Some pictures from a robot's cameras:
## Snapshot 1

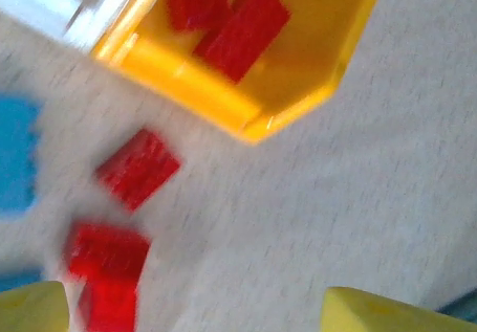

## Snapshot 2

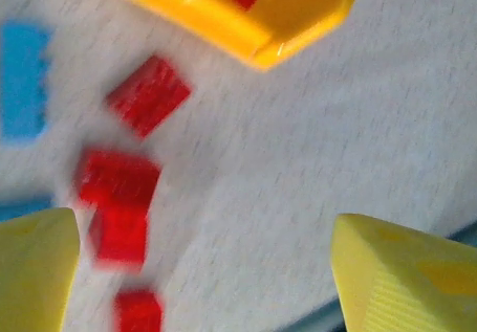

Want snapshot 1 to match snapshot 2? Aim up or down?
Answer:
Down
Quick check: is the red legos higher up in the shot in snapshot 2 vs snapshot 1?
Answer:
Yes
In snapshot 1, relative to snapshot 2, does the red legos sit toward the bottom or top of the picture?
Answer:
Bottom
